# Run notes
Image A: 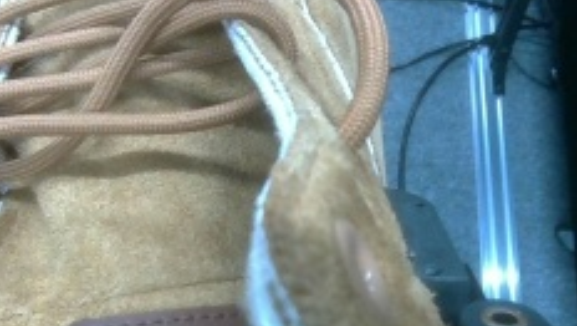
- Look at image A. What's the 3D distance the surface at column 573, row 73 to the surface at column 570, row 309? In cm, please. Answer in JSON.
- {"result_cm": 51.8}
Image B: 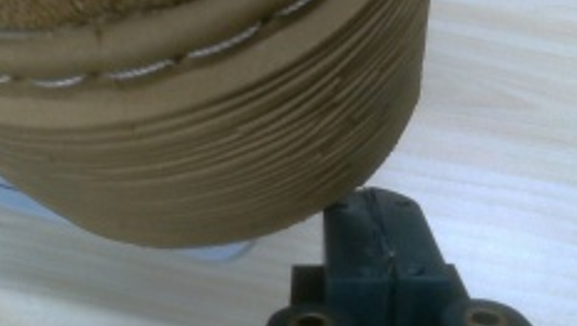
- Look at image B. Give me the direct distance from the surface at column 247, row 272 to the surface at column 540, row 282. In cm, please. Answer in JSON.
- {"result_cm": 14.7}
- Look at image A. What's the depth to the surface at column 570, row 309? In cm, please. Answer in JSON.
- {"result_cm": 114.6}
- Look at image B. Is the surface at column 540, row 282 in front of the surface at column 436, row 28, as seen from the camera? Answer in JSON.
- {"result": true}
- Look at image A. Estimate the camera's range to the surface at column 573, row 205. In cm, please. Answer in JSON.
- {"result_cm": 112.2}
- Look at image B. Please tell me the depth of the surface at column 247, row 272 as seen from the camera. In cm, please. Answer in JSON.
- {"result_cm": 27.3}
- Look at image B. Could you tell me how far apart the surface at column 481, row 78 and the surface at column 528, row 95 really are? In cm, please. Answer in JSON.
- {"result_cm": 2.7}
